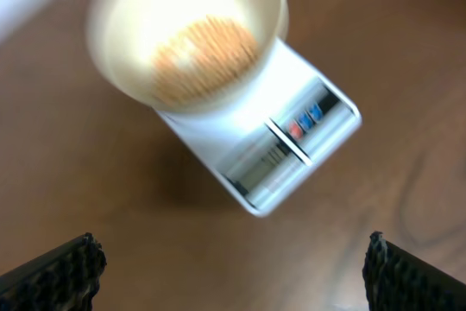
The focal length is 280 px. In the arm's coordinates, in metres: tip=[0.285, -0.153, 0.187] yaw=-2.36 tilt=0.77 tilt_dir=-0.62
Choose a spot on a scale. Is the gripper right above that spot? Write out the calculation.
Scale: at (261, 142)
Going straight down, the gripper lands at: (265, 248)
Gap right in the image ≈ -0.001 m
Gap up in the image ≈ 0.104 m
Image right, in the arm's axes = (cos(yaw), sin(yaw)) = (cos(-2.36), sin(-2.36)) = (-0.710, -0.704)
Image up, in the arm's axes = (-sin(yaw), cos(yaw)) = (0.704, -0.710)
Move = gap right · image right + gap up · image up = -0.001 · (-0.710, -0.704) + 0.104 · (0.704, -0.710) = (0.074, -0.073) m
Target = tip + move = (0.285, -0.153) + (0.074, -0.073) = (0.359, -0.226) m
Distance to move = √(0.074² + (-0.073)²) = 0.104 m
Lined up (within 0.02 m)? 0.104 ≥ 0.02, so no
